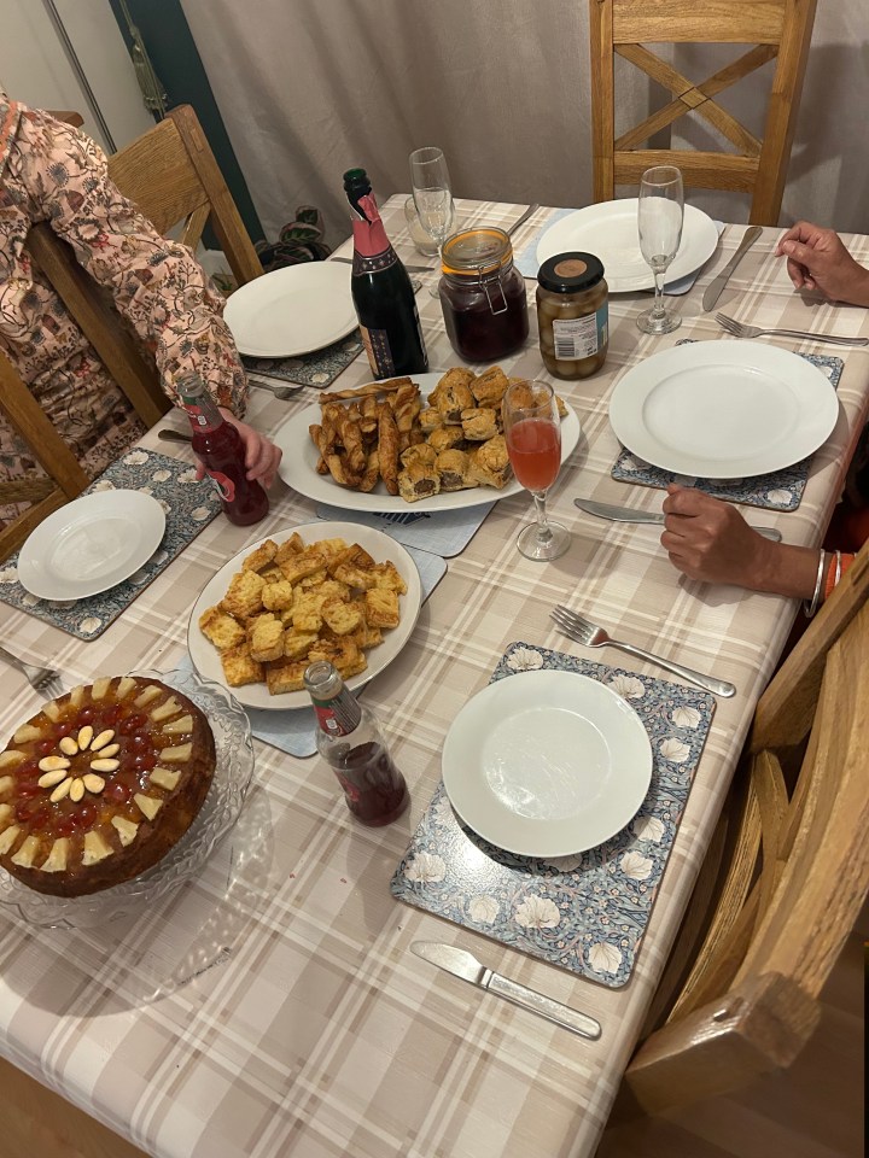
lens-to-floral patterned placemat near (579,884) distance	0.969 meters
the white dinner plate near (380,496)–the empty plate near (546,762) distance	0.415 meters
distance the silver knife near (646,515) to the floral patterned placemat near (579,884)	0.426 meters
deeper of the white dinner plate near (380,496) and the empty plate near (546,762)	The white dinner plate
